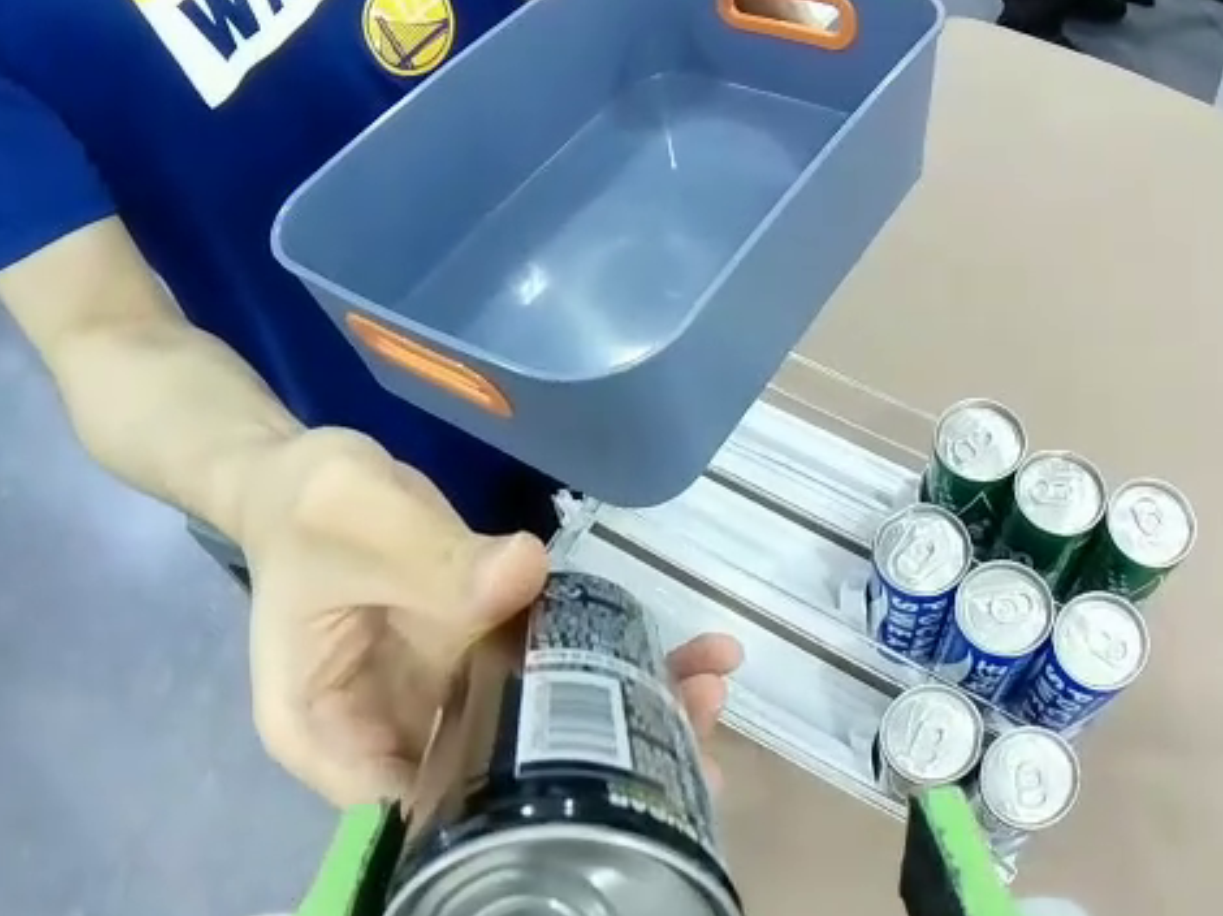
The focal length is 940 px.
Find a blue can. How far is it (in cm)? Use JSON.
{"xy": [919, 552], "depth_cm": 47.6}
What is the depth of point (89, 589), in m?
1.83
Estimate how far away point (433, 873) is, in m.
0.11
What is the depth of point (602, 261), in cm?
45.1
